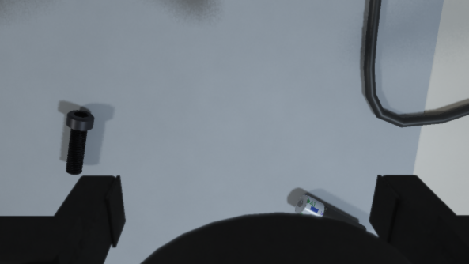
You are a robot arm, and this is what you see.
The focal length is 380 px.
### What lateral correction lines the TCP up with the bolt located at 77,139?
0.093 m left

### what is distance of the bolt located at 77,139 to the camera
About 0.229 m

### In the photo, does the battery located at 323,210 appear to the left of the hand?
No

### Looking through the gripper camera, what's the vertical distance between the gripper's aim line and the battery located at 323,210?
0.073 m down

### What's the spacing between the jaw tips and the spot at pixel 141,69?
About 0.128 m

